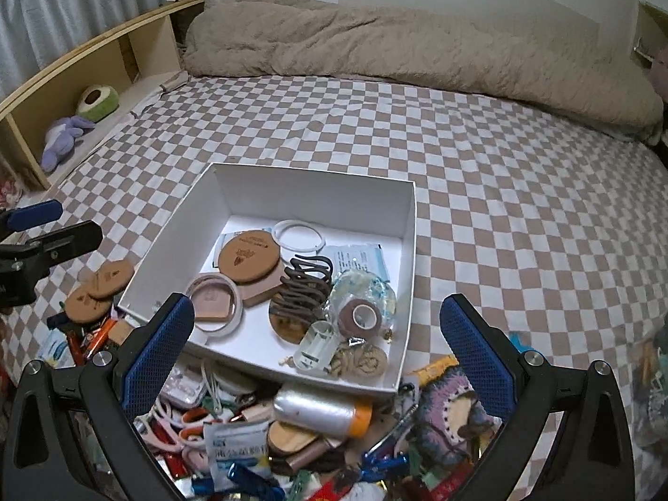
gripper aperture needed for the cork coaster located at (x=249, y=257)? 88 millimeters
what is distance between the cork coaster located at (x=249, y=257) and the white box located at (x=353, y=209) 169 millimeters
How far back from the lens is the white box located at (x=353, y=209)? 433 millimeters
